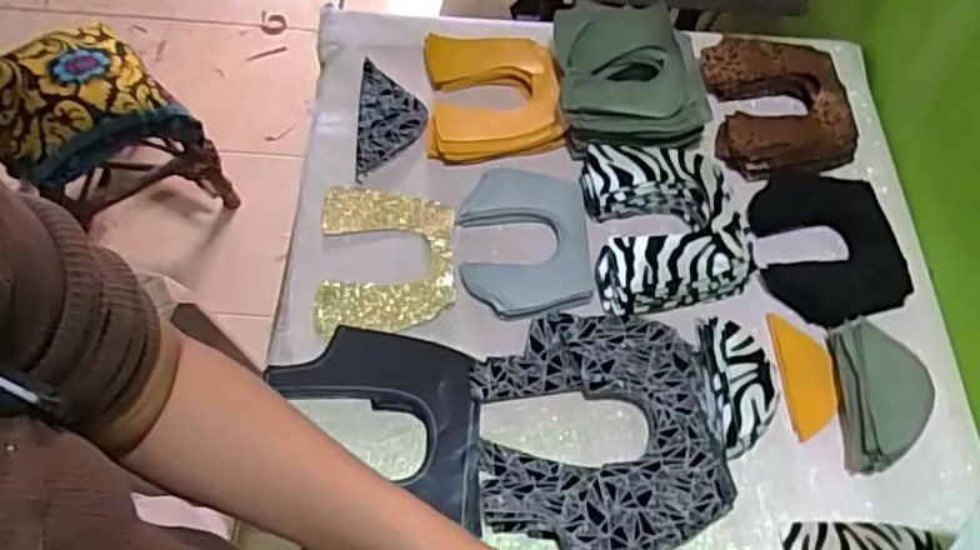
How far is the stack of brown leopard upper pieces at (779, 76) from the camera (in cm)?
78.6
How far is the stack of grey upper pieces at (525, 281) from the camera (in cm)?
67.9
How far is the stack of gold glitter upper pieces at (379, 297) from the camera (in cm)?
68.2
